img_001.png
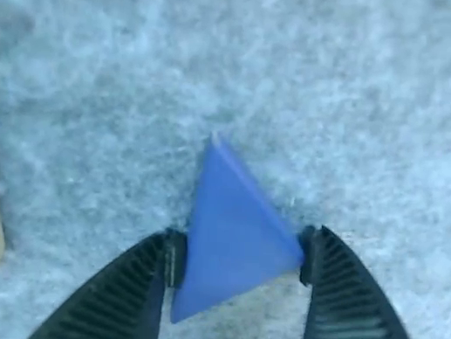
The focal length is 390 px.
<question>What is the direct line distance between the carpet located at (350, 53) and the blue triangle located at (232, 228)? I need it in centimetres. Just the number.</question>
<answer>5</answer>
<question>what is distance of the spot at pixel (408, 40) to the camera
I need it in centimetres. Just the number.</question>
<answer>9</answer>
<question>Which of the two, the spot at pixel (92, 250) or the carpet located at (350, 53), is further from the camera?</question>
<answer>spot at pixel (92, 250)</answer>
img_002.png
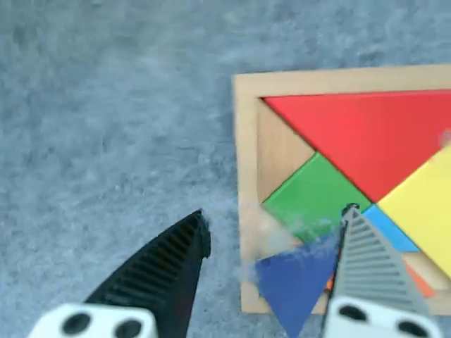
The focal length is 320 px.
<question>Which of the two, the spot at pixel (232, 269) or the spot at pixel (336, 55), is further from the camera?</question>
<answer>spot at pixel (232, 269)</answer>
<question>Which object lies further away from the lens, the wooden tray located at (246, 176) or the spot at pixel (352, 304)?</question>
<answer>wooden tray located at (246, 176)</answer>
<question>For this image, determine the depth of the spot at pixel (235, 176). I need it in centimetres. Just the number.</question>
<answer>15</answer>
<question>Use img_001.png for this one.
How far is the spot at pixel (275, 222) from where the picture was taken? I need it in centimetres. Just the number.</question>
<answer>10</answer>
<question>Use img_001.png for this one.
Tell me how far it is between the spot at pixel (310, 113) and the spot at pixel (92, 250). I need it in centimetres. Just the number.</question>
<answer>7</answer>
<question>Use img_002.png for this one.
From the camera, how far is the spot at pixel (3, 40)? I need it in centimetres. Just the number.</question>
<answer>14</answer>
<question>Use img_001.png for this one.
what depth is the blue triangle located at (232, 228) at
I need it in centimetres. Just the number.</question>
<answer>10</answer>
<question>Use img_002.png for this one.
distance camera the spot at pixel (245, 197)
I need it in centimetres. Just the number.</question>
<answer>14</answer>
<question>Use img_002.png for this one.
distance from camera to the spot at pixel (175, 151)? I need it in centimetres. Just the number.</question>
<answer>15</answer>
